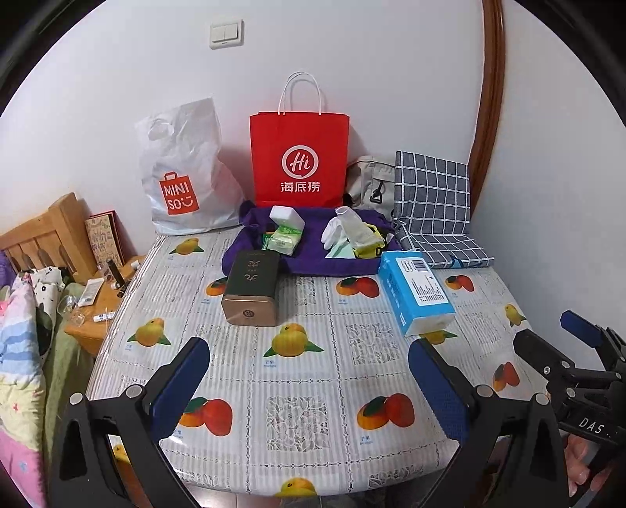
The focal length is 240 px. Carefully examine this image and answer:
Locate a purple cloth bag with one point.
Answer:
(313,257)

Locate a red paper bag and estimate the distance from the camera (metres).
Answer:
[299,160], 0.521 metres

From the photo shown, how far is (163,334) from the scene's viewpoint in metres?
0.344

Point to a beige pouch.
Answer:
[370, 179]

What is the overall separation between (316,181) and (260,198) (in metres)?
0.148

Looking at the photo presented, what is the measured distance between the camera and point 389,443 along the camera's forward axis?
0.241 metres

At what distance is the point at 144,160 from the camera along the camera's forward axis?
404mm

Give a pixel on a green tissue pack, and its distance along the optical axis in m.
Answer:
(288,238), 0.499 m

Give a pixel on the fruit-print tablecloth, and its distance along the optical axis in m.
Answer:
(297, 391), 0.299 m

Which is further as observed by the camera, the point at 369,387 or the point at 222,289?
the point at 222,289

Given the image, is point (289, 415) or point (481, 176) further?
point (481, 176)

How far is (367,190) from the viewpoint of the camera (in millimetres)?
604

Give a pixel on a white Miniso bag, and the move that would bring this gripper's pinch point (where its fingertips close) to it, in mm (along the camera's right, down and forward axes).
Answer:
[184, 171], offset (-259, -243, 291)

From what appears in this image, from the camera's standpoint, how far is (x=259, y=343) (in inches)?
13.93

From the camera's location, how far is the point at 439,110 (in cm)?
54.0

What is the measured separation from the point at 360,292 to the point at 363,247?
100 millimetres

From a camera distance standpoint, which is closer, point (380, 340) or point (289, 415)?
point (289, 415)

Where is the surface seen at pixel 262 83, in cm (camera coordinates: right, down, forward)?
(-12.2, -49.1, 47.8)

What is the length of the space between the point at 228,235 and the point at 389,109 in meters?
0.569

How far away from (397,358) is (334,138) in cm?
47.6

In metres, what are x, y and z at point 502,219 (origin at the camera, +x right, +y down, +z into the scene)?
(0.623, -0.169, 0.576)

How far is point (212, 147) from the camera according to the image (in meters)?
0.422

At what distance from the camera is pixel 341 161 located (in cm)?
53.2
